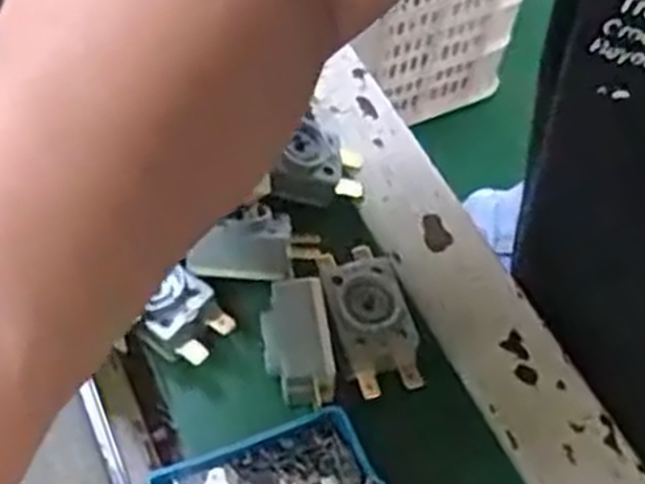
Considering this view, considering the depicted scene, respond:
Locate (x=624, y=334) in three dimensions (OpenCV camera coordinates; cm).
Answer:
(10.0, 3.0, 33.0)

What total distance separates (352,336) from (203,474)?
7.3cm

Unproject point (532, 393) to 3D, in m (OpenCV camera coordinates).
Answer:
(0.073, 0.053, 0.347)

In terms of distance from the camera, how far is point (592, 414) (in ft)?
1.131

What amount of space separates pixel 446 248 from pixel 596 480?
9.9cm

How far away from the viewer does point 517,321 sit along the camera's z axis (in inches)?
14.25

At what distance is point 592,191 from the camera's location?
12.27 inches

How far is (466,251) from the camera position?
0.378 m

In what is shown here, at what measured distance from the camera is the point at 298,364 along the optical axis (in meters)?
0.323

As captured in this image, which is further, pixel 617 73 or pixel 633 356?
pixel 633 356

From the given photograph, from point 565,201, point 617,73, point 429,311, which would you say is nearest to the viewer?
point 617,73

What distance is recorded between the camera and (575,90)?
299 millimetres

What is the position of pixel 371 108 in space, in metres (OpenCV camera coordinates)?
(0.021, -0.058, 0.414)

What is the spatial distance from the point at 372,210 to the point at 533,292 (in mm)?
69

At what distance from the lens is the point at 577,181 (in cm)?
31.4

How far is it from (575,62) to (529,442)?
0.131 metres

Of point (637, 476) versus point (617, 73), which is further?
point (637, 476)

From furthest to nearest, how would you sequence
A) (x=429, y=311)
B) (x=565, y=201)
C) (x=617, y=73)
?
(x=429, y=311), (x=565, y=201), (x=617, y=73)

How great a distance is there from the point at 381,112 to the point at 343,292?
0.100 meters

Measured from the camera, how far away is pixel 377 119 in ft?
1.344

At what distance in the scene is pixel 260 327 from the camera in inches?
13.50
